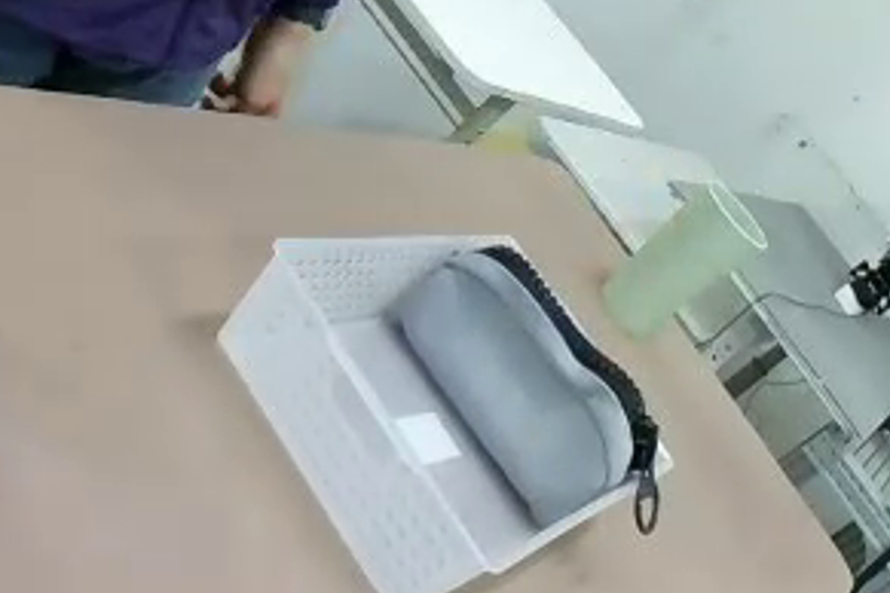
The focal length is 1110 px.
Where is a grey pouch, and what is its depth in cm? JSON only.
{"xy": [552, 408], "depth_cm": 71.8}
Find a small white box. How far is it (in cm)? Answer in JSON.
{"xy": [420, 505], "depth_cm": 55.4}
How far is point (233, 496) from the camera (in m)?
0.553
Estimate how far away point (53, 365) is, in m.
0.521
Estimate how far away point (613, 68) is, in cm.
354.4
